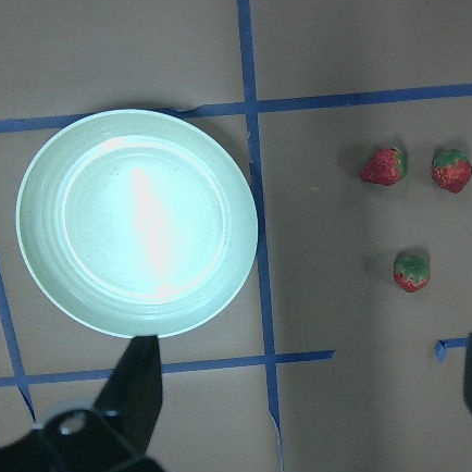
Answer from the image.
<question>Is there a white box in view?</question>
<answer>no</answer>
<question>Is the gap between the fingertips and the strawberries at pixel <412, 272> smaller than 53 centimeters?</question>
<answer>yes</answer>
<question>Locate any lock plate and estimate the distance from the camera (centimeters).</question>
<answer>lock plate not visible</answer>
